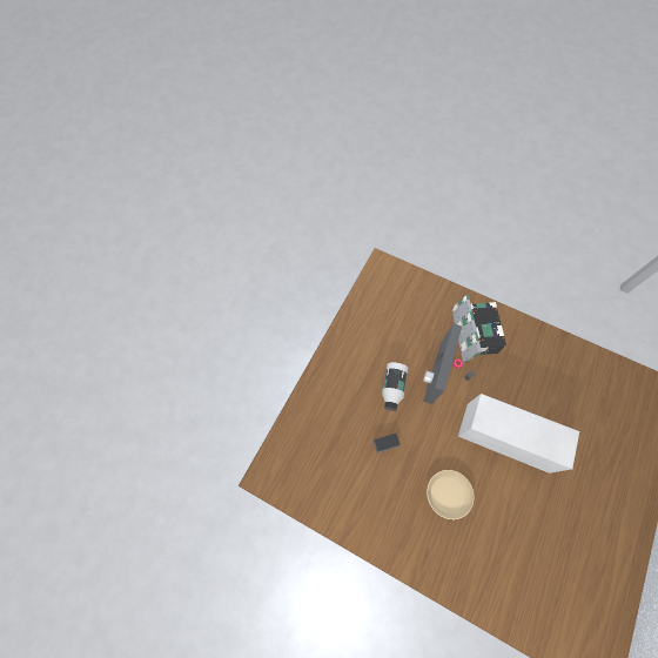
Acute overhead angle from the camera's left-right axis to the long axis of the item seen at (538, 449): 23 degrees
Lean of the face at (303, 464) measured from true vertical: 90 degrees
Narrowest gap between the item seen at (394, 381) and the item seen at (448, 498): 0.158 meters
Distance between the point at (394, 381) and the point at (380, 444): 0.145 meters
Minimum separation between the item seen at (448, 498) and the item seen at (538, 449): 0.081 meters
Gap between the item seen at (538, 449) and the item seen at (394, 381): 0.146 meters
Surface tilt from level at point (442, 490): 0 degrees
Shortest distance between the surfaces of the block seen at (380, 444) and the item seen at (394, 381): 0.051 meters
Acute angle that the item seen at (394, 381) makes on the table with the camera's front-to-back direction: 14 degrees
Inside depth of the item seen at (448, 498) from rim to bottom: 0.023 meters
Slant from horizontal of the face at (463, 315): 77 degrees
